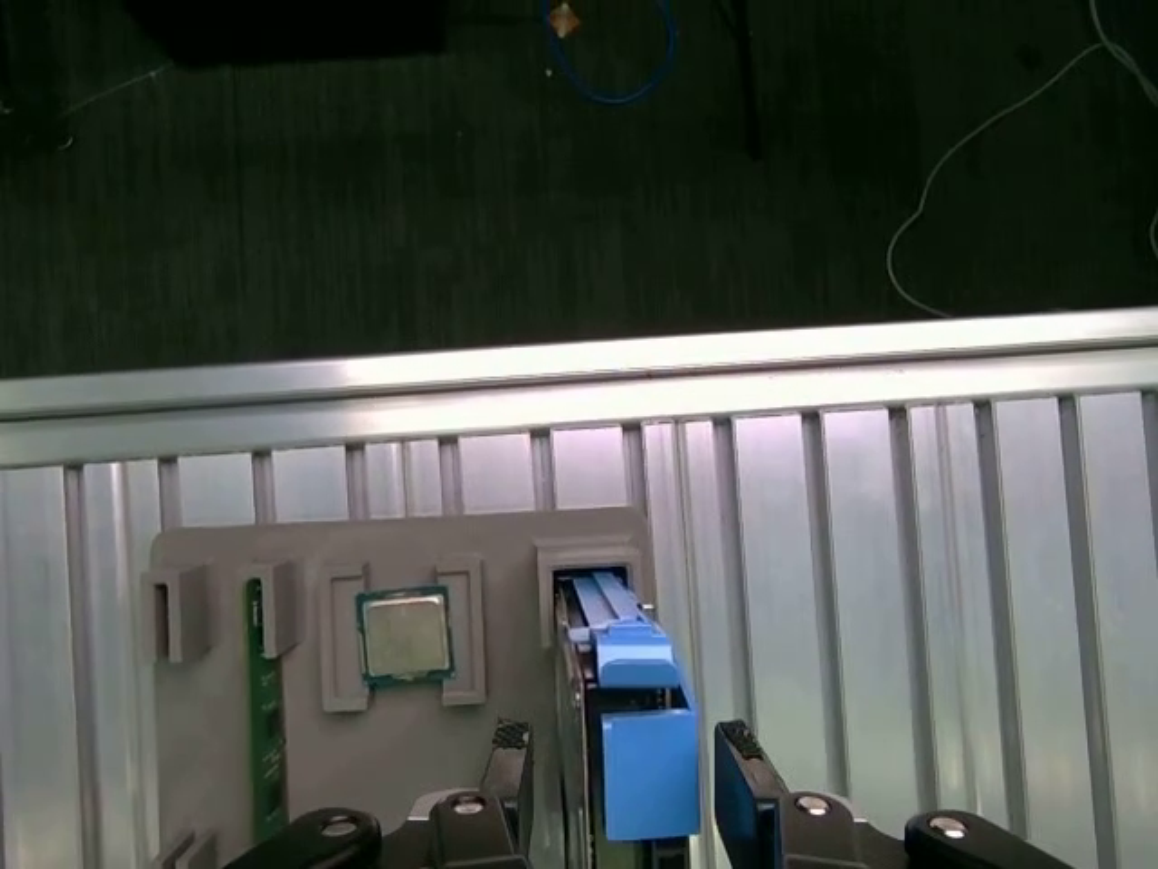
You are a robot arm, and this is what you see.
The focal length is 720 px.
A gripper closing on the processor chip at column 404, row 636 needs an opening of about 4 cm.
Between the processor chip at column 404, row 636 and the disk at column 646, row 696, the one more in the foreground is the disk.
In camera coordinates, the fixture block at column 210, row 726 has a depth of 29 cm.
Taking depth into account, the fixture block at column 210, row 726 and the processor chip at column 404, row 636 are 9 cm apart.
